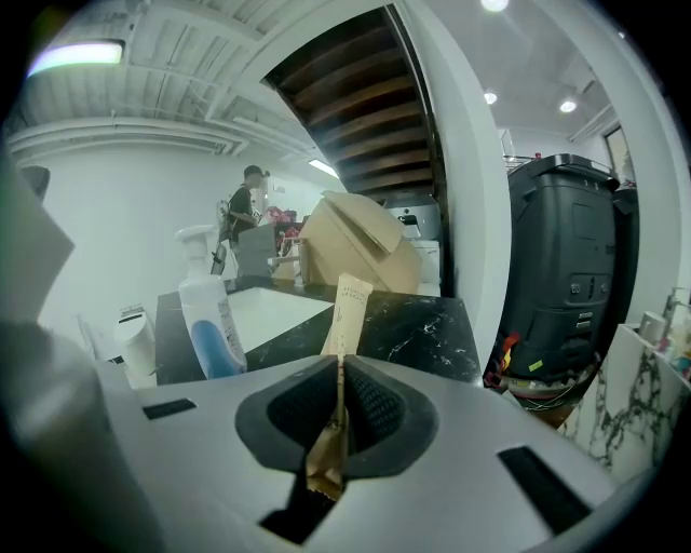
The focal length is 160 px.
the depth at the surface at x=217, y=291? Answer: It's 13.3 centimeters away.
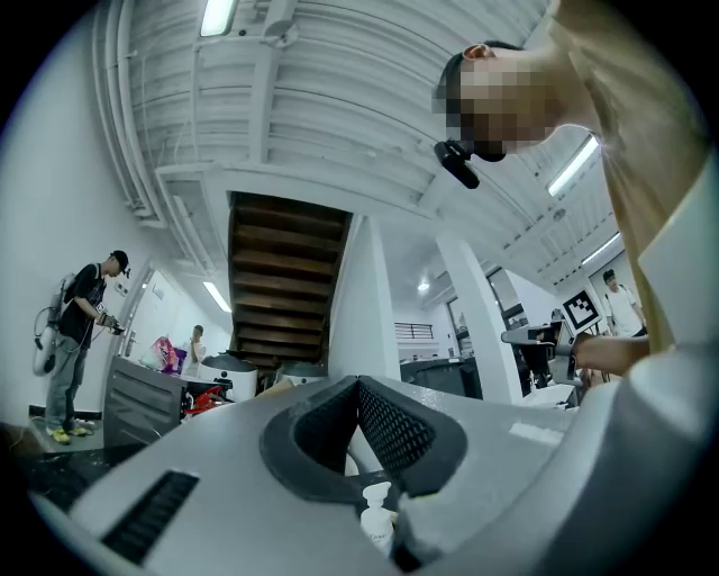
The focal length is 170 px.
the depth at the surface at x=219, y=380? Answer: It's 103.8 centimeters away.
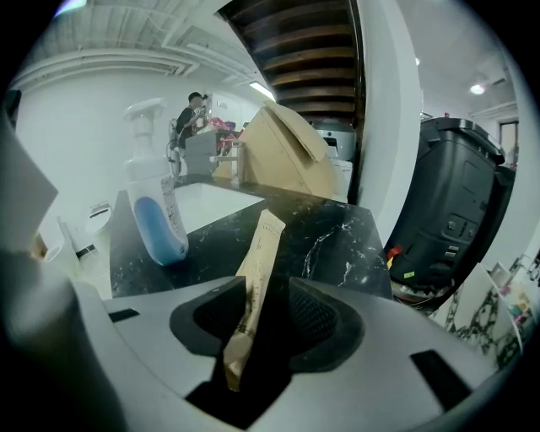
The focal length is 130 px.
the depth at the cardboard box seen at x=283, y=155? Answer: It's 41.6 centimeters away.
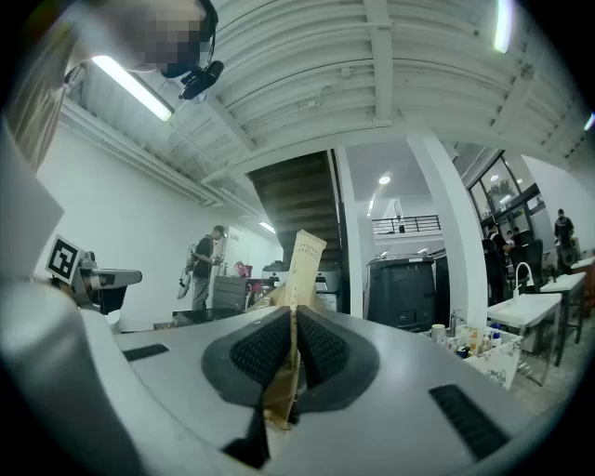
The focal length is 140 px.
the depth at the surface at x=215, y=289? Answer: It's 150.8 centimeters away.
